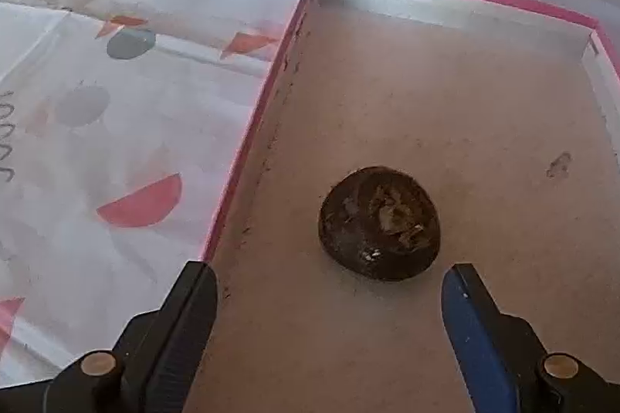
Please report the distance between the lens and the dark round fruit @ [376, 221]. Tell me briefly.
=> The camera sees the dark round fruit @ [376, 221] at a depth of 159 mm.
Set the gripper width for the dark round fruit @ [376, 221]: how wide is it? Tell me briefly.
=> The real width of the dark round fruit @ [376, 221] is roughly 44 mm.
